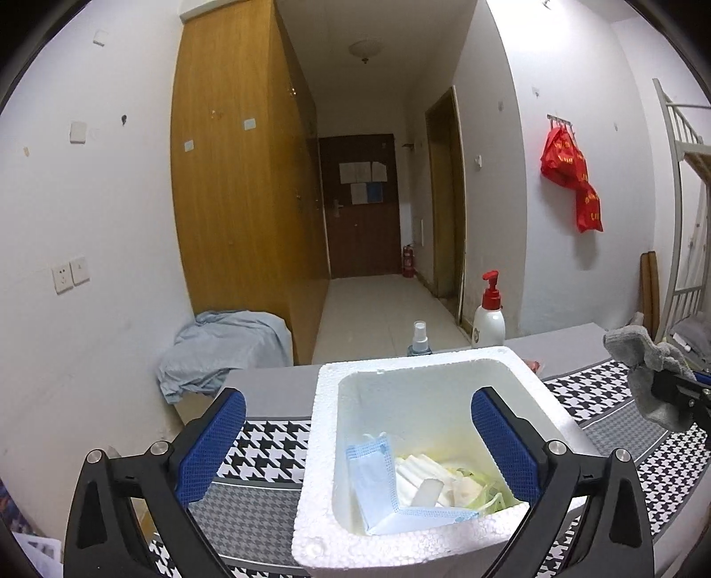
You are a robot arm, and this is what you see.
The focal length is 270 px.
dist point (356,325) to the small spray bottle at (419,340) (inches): 83.1
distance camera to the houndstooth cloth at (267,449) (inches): 13.2
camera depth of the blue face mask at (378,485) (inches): 8.1
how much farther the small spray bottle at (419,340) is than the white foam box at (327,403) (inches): 7.6
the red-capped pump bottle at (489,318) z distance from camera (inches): 13.8
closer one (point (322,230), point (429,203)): point (429,203)
